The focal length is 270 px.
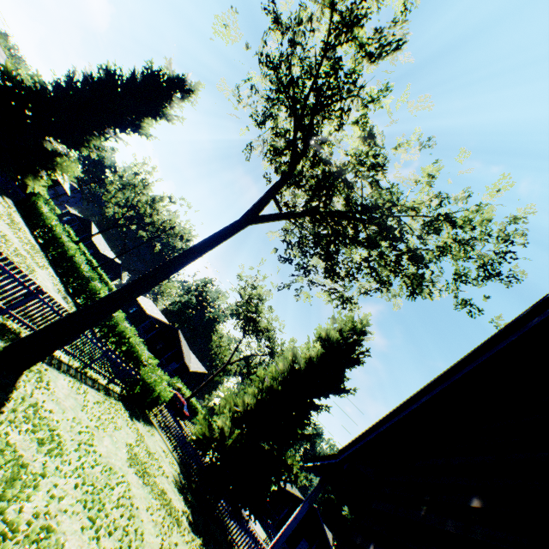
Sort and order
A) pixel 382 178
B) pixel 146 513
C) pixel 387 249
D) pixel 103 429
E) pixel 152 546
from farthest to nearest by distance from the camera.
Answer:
pixel 382 178
pixel 387 249
pixel 103 429
pixel 146 513
pixel 152 546

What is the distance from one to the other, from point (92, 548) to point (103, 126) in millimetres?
28056

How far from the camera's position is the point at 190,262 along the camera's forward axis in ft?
31.9

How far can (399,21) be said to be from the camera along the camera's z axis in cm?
1085

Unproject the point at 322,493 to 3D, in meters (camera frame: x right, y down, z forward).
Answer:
(9.21, 42.42, 53.12)

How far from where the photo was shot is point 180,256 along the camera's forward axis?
9500 millimetres

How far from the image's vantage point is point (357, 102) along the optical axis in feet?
44.5

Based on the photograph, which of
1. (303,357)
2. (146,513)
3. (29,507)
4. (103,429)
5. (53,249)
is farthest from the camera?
(53,249)

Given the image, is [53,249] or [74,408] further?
[53,249]

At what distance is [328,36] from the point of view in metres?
10.0

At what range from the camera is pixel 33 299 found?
845 cm

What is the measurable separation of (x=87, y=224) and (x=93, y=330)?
5582cm

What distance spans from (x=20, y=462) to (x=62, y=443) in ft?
6.10

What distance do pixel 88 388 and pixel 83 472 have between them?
207 inches

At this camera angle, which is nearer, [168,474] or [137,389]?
[168,474]

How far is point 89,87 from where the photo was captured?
22594mm

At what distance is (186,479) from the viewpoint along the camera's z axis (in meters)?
15.9

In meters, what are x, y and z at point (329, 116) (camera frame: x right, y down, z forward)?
(2.67, -7.64, 13.26)

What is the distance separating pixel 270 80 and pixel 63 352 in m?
15.3

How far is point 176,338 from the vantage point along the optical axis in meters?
46.4

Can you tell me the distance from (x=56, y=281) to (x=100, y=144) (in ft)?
44.0

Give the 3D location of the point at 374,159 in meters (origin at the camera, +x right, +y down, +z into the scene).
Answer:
(4.87, -5.62, 13.37)

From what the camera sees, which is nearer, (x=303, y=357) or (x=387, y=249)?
(x=387, y=249)
